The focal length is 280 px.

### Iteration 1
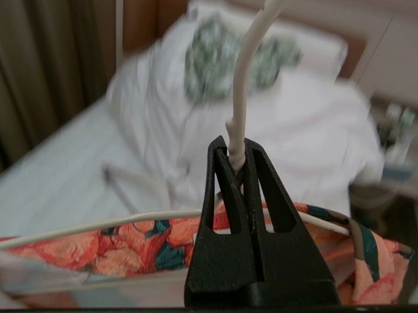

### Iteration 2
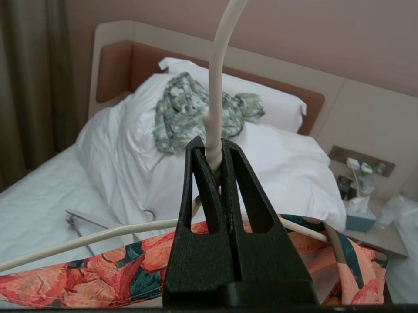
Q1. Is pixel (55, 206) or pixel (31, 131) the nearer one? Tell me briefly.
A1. Closer: pixel (55, 206)

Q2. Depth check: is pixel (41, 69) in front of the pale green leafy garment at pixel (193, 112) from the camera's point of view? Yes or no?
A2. no

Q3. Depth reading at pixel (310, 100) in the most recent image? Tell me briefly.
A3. About 156.3 centimetres.

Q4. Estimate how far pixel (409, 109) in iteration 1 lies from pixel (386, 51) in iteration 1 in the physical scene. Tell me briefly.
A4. roughly 36.3 centimetres

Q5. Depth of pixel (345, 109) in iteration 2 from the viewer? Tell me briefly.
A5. 156.8 centimetres, roughly.

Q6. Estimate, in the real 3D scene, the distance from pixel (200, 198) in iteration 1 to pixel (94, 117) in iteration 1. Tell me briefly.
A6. Just about 65.5 centimetres.

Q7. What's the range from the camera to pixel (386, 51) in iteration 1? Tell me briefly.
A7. 138.1 centimetres or so.

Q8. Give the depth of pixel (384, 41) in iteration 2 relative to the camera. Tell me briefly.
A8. Roughly 142.9 centimetres from the viewpoint.

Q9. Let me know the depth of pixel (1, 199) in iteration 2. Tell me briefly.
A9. Around 97.7 centimetres.

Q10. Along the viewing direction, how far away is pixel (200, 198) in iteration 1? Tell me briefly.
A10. It's about 90.7 centimetres away.

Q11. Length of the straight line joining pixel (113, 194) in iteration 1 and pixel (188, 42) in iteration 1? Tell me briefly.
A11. Close to 57.6 centimetres.

